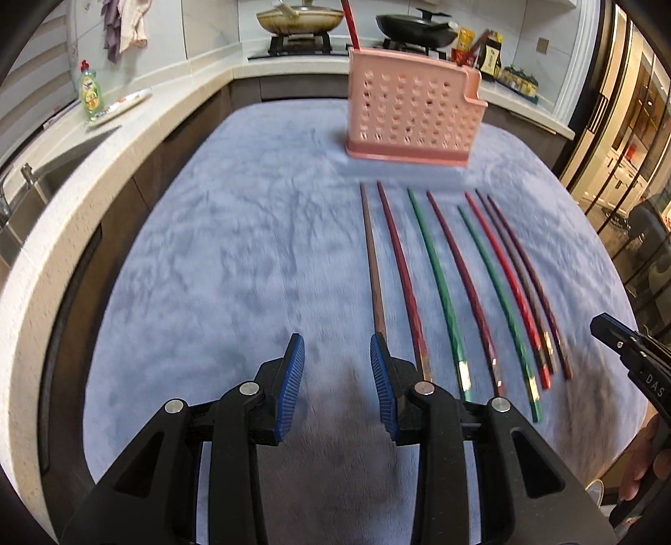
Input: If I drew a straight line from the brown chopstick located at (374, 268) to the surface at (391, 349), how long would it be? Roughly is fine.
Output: about 69 millimetres
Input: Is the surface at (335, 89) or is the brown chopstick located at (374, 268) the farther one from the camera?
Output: the surface at (335, 89)
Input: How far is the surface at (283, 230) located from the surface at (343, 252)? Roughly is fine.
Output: about 61 millimetres
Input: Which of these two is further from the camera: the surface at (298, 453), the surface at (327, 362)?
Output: the surface at (327, 362)
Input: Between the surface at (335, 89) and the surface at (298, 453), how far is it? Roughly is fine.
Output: about 810 millimetres
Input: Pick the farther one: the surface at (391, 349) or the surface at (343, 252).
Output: the surface at (343, 252)
